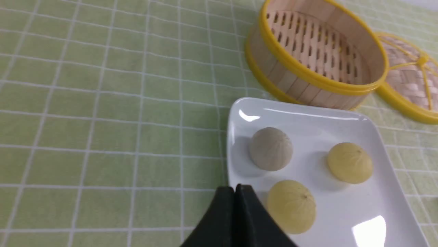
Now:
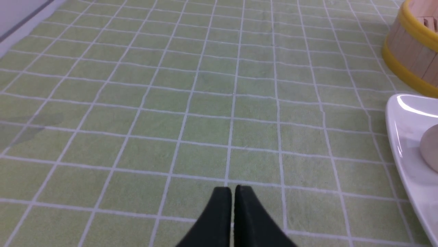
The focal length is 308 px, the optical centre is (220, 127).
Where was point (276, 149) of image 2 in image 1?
[133, 150]
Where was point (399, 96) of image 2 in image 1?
[242, 100]
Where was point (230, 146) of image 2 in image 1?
[88, 151]
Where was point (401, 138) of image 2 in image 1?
[237, 137]
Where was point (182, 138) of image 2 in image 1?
[38, 144]
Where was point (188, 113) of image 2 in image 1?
[46, 114]
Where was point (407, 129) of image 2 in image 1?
[244, 128]
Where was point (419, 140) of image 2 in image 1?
[251, 137]
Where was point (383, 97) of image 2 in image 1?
[235, 94]
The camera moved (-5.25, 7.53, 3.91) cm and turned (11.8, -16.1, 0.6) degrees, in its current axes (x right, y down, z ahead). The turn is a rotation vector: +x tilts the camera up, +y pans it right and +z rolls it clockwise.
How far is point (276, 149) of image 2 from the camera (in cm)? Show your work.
In image 1: (133, 150)
Lens distortion: small
Corrected for the turn = (133, 150) rotated by (-11.8, 16.1, -0.6) degrees = (221, 214)
Disparity in y = 214 - 149 = 65 px
Pixels from centre = 214 - 127 = 87 px
Depth = (focal length × move down - pixels from centre × move ahead) / disparity = (308 × 7.53 - 87 × 3.91) / 65 = (2319.24 - 340.17) / 65 = 1979.07 / 65 = 30.4 cm
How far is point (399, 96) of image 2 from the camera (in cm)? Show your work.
In image 1: (242, 100)
Lens distortion: small
Corrected for the turn = (242, 100) rotated by (-11.8, 16.1, -0.6) degrees = (334, 164)
Disparity in y = 164 - 96 = 68 px
Pixels from centre = 164 - 127 = 37 px
Depth = (focal length × move down - pixels from centre × move ahead) / disparity = (308 × 7.53 - 37 × 3.91) / 68 = (2319.24 - 144.67) / 68 = 2174.57 / 68 = 32.0 cm
